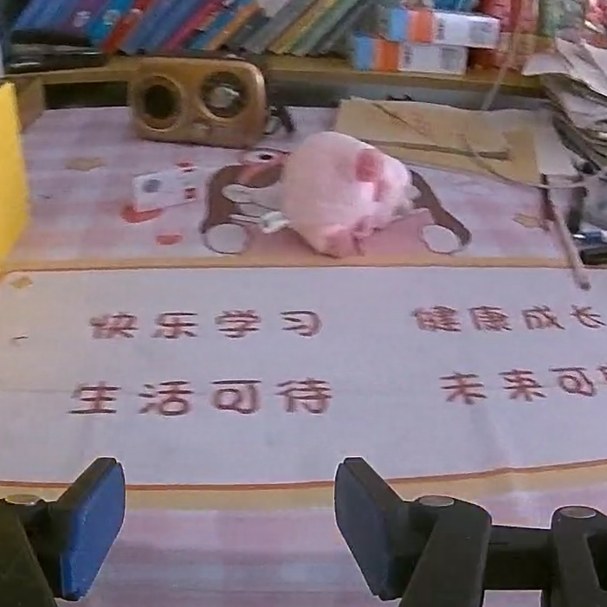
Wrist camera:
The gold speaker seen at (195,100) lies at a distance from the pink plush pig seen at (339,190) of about 239 millimeters.
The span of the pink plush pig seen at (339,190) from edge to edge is 81 millimeters.
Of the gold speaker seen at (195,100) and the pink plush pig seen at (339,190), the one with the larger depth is the gold speaker.
